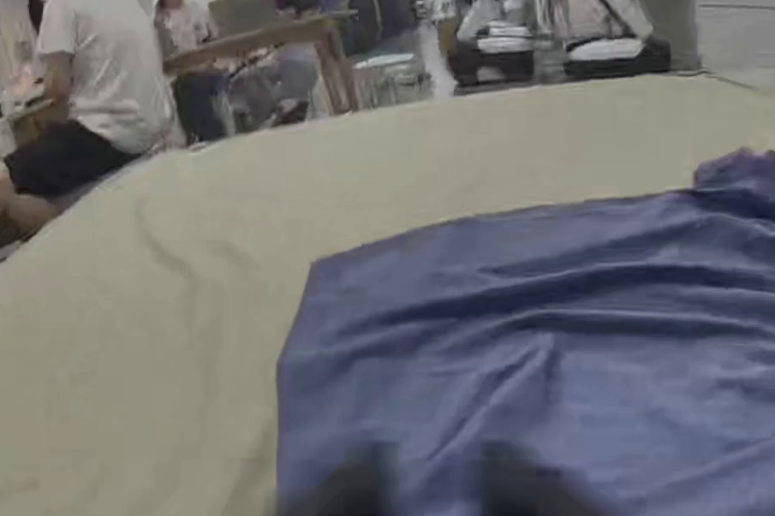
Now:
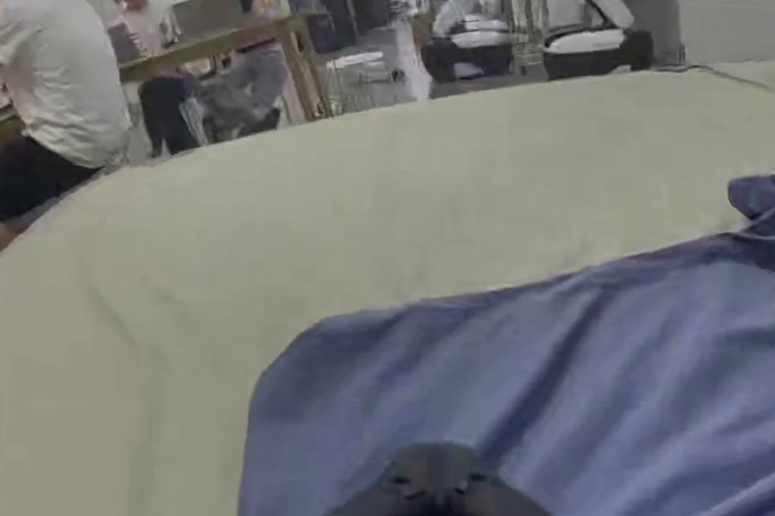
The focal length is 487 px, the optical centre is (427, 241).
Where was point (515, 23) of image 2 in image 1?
[539, 30]
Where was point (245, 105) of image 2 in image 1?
[276, 99]
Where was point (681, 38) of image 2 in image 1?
[699, 48]
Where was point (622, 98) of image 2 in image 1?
[629, 98]
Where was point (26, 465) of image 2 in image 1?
[101, 368]
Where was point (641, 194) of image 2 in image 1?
[629, 173]
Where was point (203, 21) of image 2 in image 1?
[239, 19]
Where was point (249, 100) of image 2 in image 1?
[280, 95]
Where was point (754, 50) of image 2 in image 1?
[766, 60]
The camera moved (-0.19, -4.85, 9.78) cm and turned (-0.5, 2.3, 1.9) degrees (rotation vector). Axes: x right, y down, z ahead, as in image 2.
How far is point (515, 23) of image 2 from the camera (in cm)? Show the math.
Same point in image 1: (539, 30)
Lens distortion: too large to triangulate
Estimated depth ≈ 365.1 cm
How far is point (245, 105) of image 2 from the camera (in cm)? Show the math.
Same point in image 1: (276, 99)
Lens distortion: too large to triangulate
Estimated depth ≈ 239.2 cm
